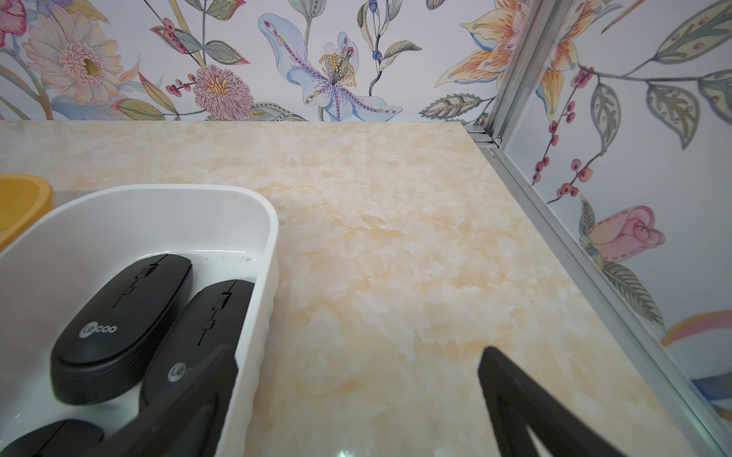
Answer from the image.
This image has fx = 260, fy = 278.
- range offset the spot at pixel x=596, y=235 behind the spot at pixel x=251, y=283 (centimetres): 10.6
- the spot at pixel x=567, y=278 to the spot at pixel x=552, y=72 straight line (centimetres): 29.7
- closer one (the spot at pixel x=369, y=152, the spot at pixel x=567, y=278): spot at pixel x=567, y=278
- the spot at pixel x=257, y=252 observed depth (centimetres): 22.7
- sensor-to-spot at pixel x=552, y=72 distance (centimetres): 36.9
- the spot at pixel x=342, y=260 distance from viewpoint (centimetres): 23.8
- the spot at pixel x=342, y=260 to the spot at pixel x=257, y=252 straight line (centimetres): 7.6
